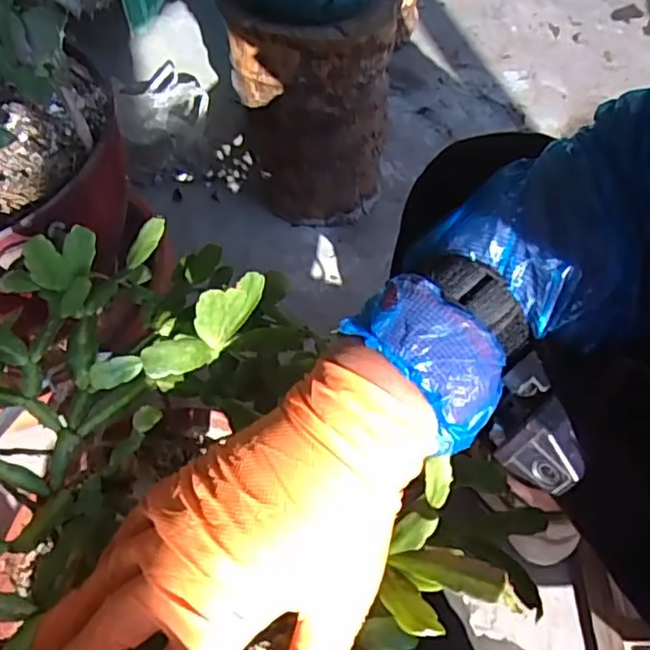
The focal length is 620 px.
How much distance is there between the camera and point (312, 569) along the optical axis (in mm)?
254

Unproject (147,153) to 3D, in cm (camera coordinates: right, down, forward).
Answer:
(-27.0, -26.0, 91.5)

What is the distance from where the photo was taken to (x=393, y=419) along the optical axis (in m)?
0.255

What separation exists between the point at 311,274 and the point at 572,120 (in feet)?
1.790

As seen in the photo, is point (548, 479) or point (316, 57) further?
point (316, 57)

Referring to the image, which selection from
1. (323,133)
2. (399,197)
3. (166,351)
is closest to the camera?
(166,351)

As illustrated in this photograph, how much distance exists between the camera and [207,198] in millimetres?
922

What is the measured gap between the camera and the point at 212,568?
0.247 m

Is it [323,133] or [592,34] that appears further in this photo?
[592,34]

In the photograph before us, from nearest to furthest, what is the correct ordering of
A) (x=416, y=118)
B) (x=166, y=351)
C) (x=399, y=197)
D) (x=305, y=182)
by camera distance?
(x=166, y=351), (x=305, y=182), (x=399, y=197), (x=416, y=118)

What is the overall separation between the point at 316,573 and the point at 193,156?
31.63 inches

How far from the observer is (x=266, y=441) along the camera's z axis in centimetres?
26.7

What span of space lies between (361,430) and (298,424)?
27 mm

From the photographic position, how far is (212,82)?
3.516 feet

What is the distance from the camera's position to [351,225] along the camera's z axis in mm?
898

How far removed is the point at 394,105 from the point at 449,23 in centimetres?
32.8

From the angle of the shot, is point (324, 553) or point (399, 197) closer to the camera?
point (324, 553)

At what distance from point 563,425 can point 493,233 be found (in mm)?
88

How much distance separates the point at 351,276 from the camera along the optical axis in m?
0.851

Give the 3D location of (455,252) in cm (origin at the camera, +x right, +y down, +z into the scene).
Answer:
(6.1, -3.4, 29.2)

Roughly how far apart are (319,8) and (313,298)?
35.6 cm

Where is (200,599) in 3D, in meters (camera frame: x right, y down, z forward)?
(-0.049, 0.106, 0.248)

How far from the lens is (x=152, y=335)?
1.204ft
